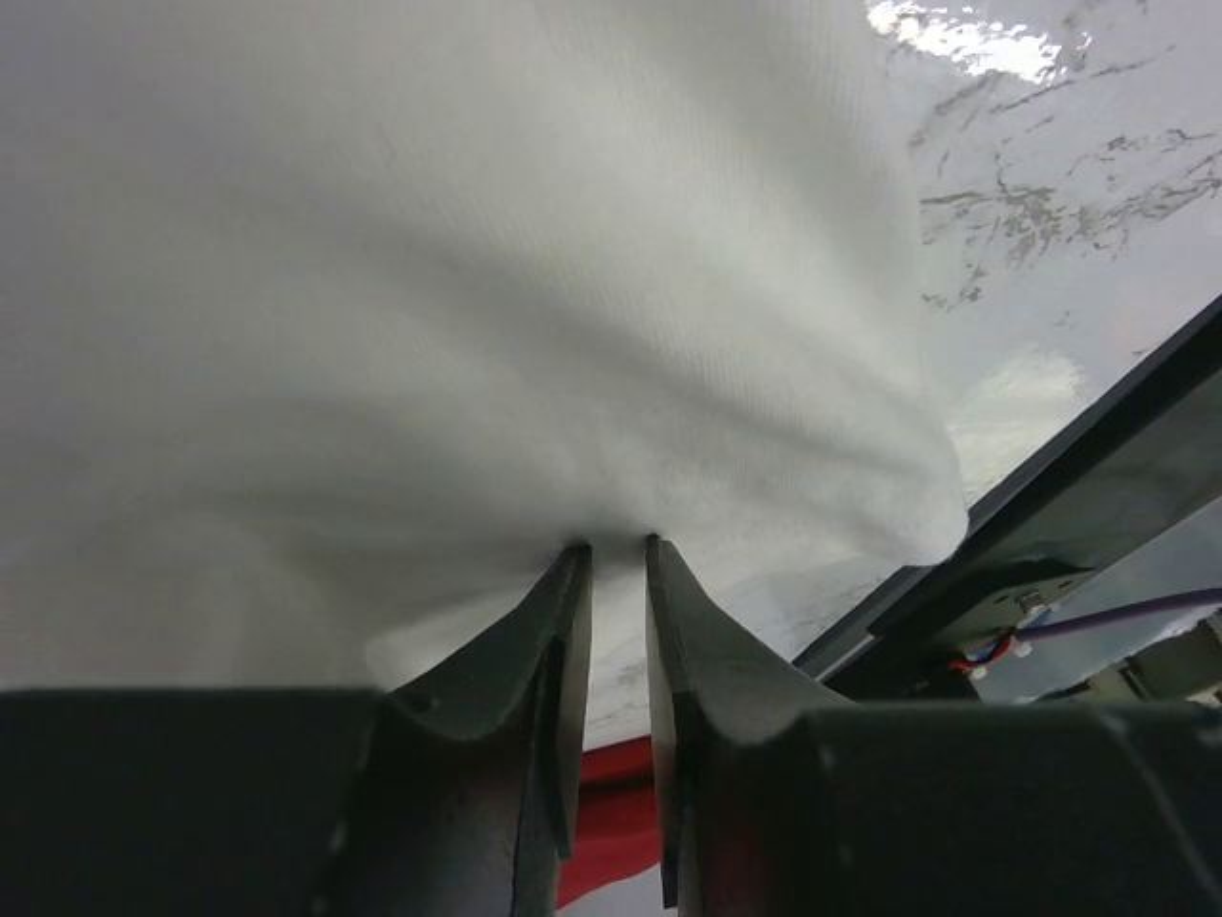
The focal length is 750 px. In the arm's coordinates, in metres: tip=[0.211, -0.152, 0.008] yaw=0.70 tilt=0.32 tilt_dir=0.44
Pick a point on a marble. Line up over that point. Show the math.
Marble: pixel (1062, 123)
Spot straight below the gripper: (610, 547)
Offset right in the picture ≈ 0.064 m
Offset up in the picture ≈ 0.078 m
Picture right, in the arm's axes = (cos(yaw), sin(yaw)) = (cos(0.70), sin(0.70)) = (0.765, 0.644)
Picture up, in the arm's axes = (-sin(yaw), cos(yaw)) = (-0.644, 0.765)
Move = offset right · picture right + offset up · picture up = 0.064 · (0.765, 0.644) + 0.078 · (-0.644, 0.765) = (-0.001, 0.101) m
New position = tip + move = (0.211, -0.152) + (-0.001, 0.101) = (0.210, -0.051) m
Distance to move = √((-0.001)² + 0.101²) = 0.101 m
Already lined up (within 0.02 m)? 0.101 ≥ 0.02, so no
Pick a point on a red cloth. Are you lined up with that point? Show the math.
Red cloth: pixel (617, 849)
Spot straight below the gripper: (610, 547)
Offset right in the picture ≈ -0.008 m
Offset up in the picture ≈ -0.226 m
Picture right, in the arm's axes = (cos(yaw), sin(yaw)) = (cos(0.70), sin(0.70)) = (0.765, 0.644)
Picture up, in the arm's axes = (-sin(yaw), cos(yaw)) = (-0.644, 0.765)
Move = offset right · picture right + offset up · picture up = -0.008 · (0.765, 0.644) + (-0.226) · (-0.644, 0.765) = (0.139, -0.178) m
New position = tip + move = (0.211, -0.152) + (0.139, -0.178) = (0.350, -0.330) m
Distance to move = √(0.139² + (-0.178)²) = 0.226 m
Lined up (within 0.02 m)? 0.226 ≥ 0.02, so no
